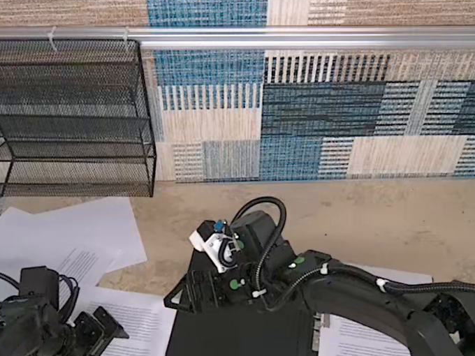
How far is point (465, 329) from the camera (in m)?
0.596
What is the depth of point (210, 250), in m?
0.863
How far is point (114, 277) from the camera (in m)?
1.074
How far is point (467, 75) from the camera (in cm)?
106.7
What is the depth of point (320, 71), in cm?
105.8
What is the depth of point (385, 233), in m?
1.144
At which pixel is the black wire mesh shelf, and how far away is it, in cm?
(42, 118), 112.1 cm
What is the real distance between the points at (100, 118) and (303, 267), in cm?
63.1
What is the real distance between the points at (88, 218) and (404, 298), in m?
0.793
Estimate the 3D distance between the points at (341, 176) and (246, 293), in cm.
57.2
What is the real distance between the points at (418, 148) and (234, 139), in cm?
42.4
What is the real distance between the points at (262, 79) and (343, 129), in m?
0.224
